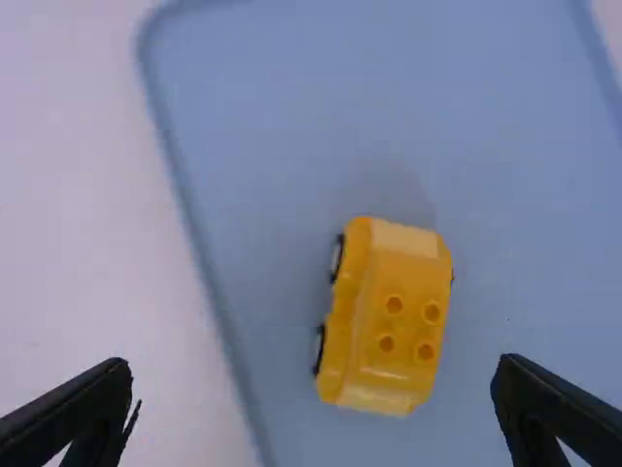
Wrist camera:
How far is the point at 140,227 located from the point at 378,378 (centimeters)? 14.8
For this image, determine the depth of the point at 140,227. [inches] 8.3
